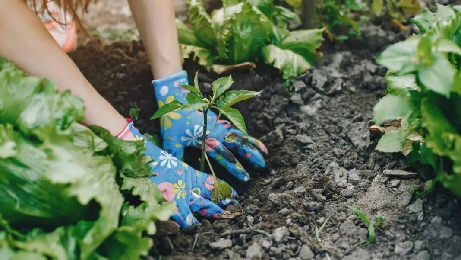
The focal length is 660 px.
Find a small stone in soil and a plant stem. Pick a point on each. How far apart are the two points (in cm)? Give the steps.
Small stone in soil: pixel (399, 173), depth ≈ 94.5 cm
Plant stem: pixel (203, 139), depth ≈ 96.1 cm
Gap in the image plane ≈ 28.5 cm
Depth gap = 96.1 − 94.5 = 1.6 cm
Total distance = √(gap in the image plane² + depth gap²) = √(28.5² + 1.6²) = 28.5 cm
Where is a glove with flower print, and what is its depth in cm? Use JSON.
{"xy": [180, 182], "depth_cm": 95.8}
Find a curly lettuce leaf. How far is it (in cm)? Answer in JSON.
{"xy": [285, 61], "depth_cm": 113.1}
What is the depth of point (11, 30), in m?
0.88
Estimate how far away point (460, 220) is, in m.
0.86
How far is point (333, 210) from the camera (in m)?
0.93
